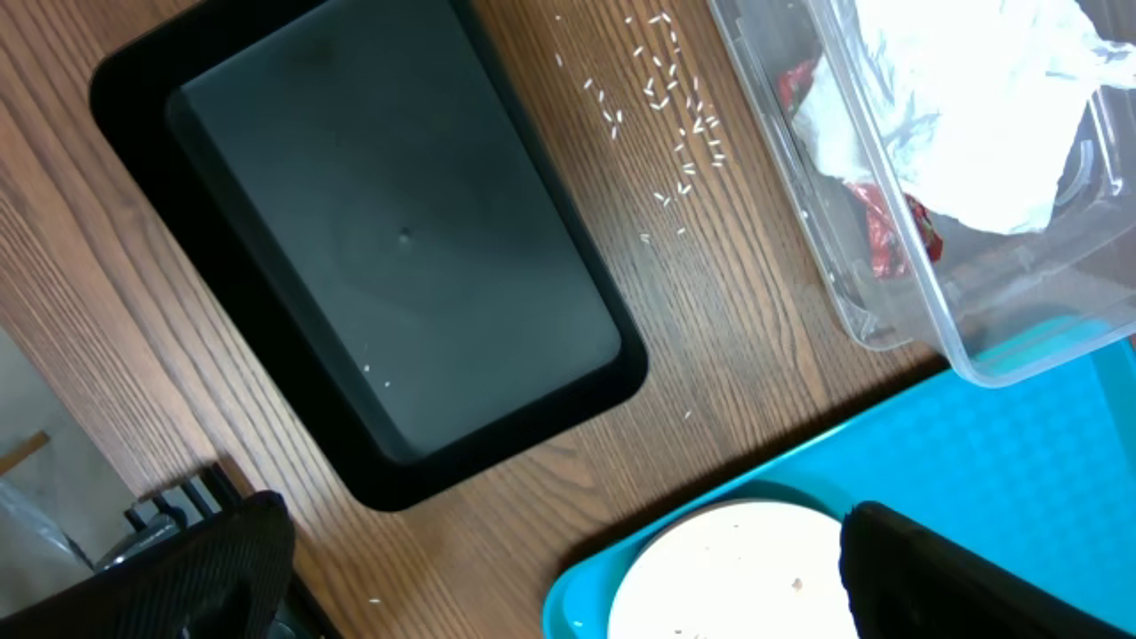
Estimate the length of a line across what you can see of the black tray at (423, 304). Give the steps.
Actual size ≈ 19.0 cm
Edge pixels: (221, 300), (535, 138)
Apparent size = √((535 − 221)² + (300 − 138)²) = 353 px
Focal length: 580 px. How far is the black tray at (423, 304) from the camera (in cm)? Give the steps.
Distance = focal length × actual size ÷ apparent size = 580 × 19.0 ÷ 353 = 31.2 cm
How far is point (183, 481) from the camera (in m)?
0.359
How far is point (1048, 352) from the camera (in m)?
0.256
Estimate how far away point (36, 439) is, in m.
0.942
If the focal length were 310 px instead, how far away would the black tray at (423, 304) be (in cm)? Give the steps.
Distance = focal length × actual size ÷ apparent size = 310 × 19.0 ÷ 353 = 16.7 cm
